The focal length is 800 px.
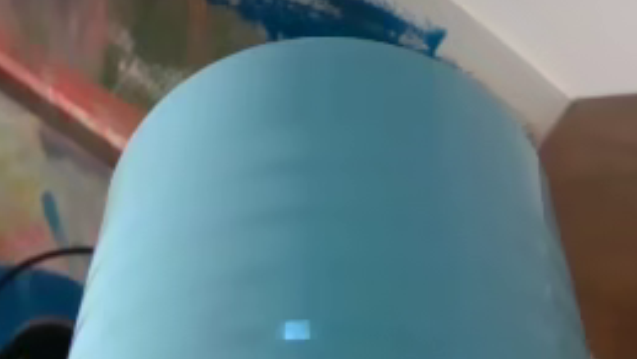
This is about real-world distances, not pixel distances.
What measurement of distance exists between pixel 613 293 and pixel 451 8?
49.0 cm

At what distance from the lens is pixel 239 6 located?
1.05 m

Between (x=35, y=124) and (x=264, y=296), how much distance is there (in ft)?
3.31

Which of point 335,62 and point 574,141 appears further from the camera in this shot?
point 574,141

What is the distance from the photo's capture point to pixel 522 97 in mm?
1112

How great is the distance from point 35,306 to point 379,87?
1019 mm

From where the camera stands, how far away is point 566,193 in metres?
0.96

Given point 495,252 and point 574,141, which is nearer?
point 495,252

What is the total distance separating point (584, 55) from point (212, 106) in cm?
95.3

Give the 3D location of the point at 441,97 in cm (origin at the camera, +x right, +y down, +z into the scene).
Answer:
(1.6, -1.0, 10.2)

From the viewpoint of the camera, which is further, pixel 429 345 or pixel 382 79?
pixel 382 79

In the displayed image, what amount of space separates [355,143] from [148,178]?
0.03m

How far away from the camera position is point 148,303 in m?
0.08

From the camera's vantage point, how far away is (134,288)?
86 millimetres

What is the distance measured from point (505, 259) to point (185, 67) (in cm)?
98.5

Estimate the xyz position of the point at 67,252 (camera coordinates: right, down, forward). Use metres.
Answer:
(-0.323, 0.095, 1.032)

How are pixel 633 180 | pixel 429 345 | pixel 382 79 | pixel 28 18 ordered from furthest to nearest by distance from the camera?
pixel 28 18 → pixel 633 180 → pixel 382 79 → pixel 429 345

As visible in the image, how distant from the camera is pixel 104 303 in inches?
3.51

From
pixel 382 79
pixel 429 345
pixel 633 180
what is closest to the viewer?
pixel 429 345

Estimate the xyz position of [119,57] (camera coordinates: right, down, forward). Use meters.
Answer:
(-0.251, -0.152, 1.030)

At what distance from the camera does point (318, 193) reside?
0.09 metres

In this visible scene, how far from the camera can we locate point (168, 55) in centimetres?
103.9

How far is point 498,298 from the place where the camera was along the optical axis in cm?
8.3
